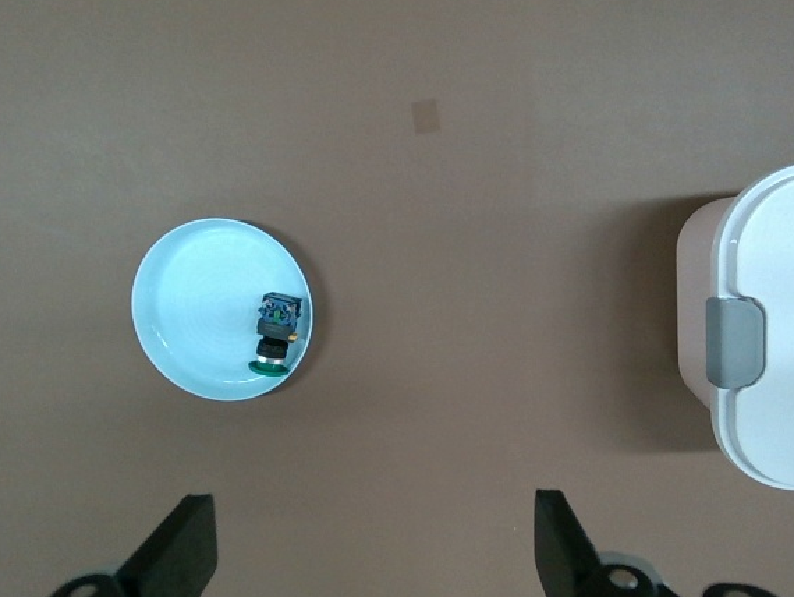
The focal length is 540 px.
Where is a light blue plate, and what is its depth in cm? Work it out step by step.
Location: (205, 276)
Edges: (131, 309), (312, 309)
Apparent size = 312 - 131 = 181 px
Physical size ≈ 18.6 cm
Distance = focal length · physical size / apparent size = 540 · 18.6 / 181 = 55.5 cm
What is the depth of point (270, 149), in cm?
52.5
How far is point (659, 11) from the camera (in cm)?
48.3
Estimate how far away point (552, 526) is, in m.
0.13
